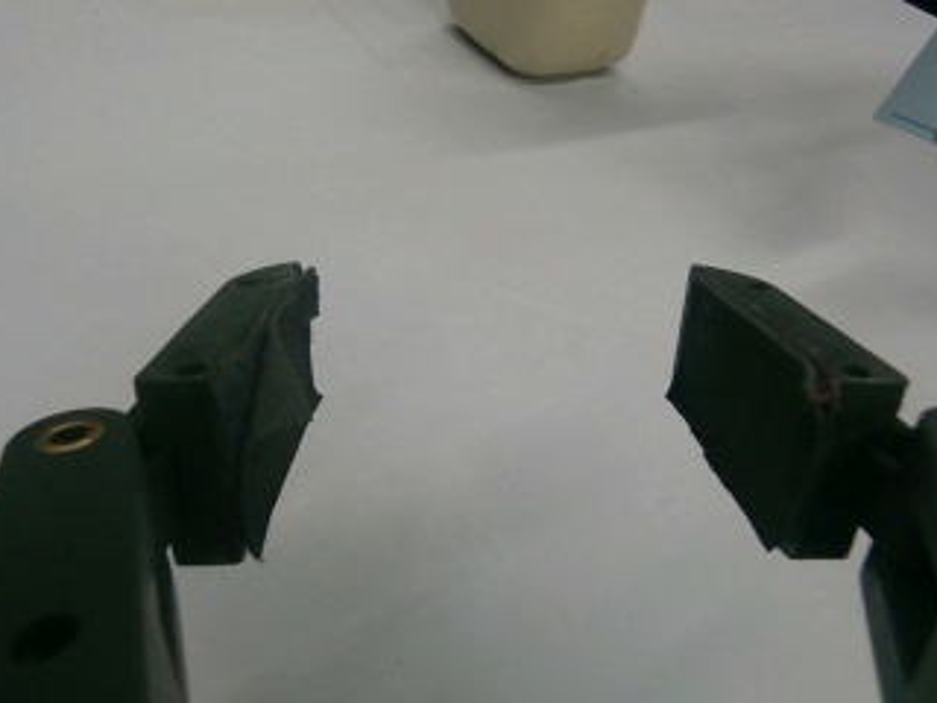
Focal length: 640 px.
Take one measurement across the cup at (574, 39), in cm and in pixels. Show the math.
True size ≈ 8.3 cm
Opposite edges: (469, 39), (633, 39)
Size in the image = 633 - 469 = 164 px
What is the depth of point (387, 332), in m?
0.185
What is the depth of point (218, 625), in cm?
12.5
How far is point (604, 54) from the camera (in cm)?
32.0
